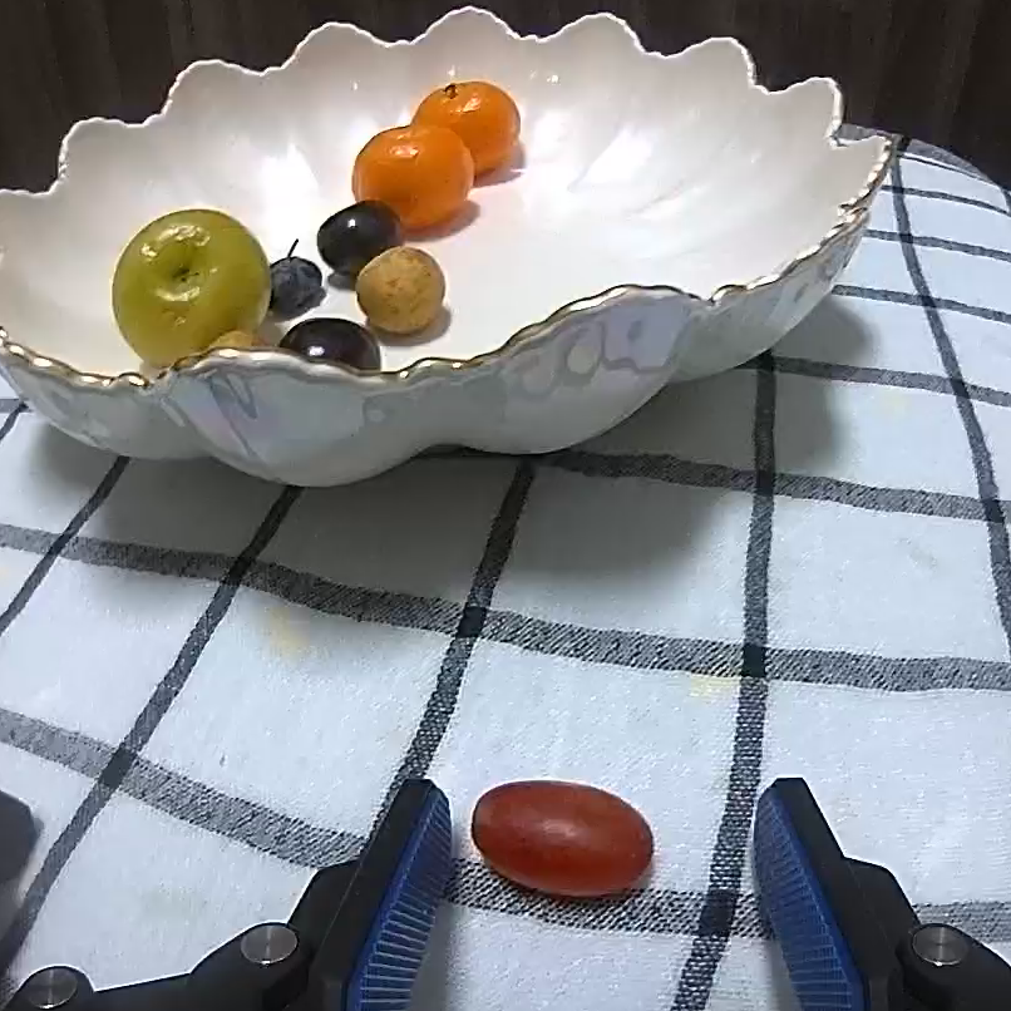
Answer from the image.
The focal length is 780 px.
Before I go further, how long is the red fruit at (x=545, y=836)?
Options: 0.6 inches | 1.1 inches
1.1 inches
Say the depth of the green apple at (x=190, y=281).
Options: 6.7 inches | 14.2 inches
6.7 inches
